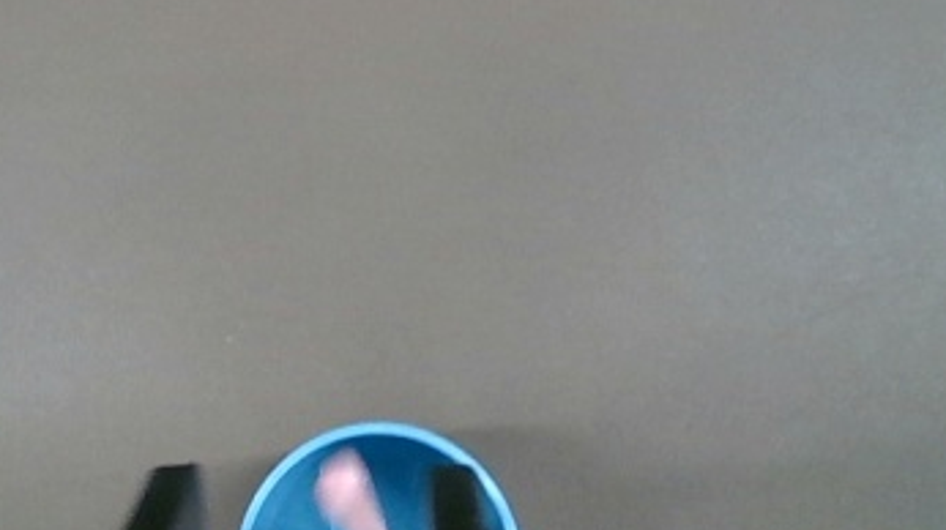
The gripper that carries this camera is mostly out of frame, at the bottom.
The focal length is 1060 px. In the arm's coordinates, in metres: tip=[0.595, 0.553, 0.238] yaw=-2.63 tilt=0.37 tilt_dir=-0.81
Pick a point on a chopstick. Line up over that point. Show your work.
Chopstick: pixel (354, 506)
Where the gripper would land: (394, 459)
Gap right in the image ≈ -0.015 m
Gap up in the image ≈ -0.016 m
Image right, in the arm's axes = (cos(yaw), sin(yaw)) = (cos(-2.63), sin(-2.63)) = (-0.872, -0.490)
Image up, in the arm's axes = (-sin(yaw), cos(yaw)) = (0.490, -0.872)
Move = gap right × image right + gap up × image up = -0.015 × (-0.872, -0.490) + (-0.016) × (0.490, -0.872) = (0.005, 0.021) m
New position = tip + move = (0.595, 0.553) + (0.005, 0.021) = (0.600, 0.574) m
Distance to move = √(0.005² + 0.021²) = 0.022 m
Already lined up (within 0.02 m)? 0.022 ≥ 0.02, so no
